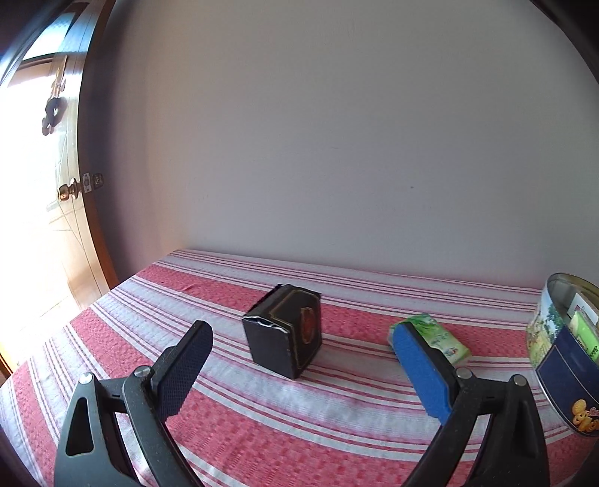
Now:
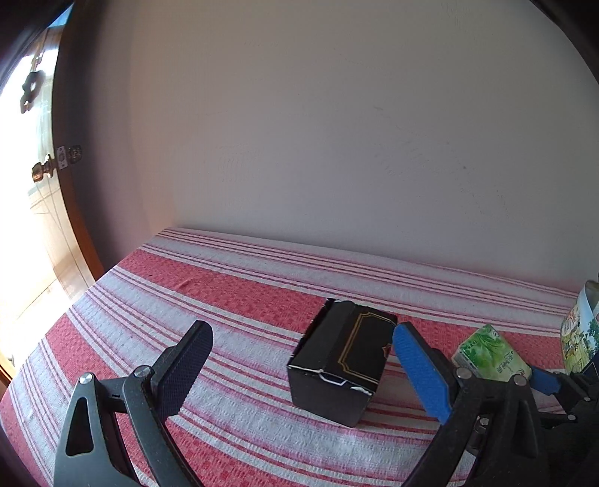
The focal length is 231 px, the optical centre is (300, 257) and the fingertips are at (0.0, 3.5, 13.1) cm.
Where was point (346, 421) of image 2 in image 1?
[285, 371]
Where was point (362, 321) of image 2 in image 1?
[292, 294]
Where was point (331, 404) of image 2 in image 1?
[270, 352]
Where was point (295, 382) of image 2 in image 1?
[249, 335]
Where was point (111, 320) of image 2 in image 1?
[129, 311]
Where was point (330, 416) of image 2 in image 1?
[276, 369]
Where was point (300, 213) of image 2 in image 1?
[280, 236]
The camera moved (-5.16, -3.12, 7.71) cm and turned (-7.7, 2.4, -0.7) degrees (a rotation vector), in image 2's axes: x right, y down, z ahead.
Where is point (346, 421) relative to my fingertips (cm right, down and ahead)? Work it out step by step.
Same point in image 1: (285, 371)
Lens distortion: too large to triangulate
Estimated depth: about 12.0 cm
Right of the camera: about 2.9 cm
Down from the camera: about 10.6 cm
From the fingertips = (right, down, depth) - fingertips = (2.9, 10.6, 12.0) - (0.0, 3.5, 13.1) = (2.9, 7.1, -1.1) cm
If I closed now, would that point be between the fingertips? no
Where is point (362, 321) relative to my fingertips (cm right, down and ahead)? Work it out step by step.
Same point in image 1: (292, 294)
Lens distortion: small
Corrected for the turn = (292, 294) rotated by (7.7, -2.4, 0.7) degrees = (282, 263)
Disparity in x = 282 - 362 = -80 px
Pixels from centre = 282 - 300 = -18 px
Depth = (focal length * move right - pixels from centre * move ahead) / disparity = (231 * (-5.16) - (-18) * 7.71) / (-80) = (-1191.96 - (-138.78)) / (-80) = -1053.18 / (-80) = 13.2 cm
Right of the camera: about 3.7 cm
Down from the camera: about 3.9 cm
From the fingertips = (right, down, depth) - fingertips = (3.7, 3.9, 13.2) - (0.0, 3.5, 13.1) = (3.7, 0.4, 0.1) cm
If I closed now, would that point be between the fingertips? maybe
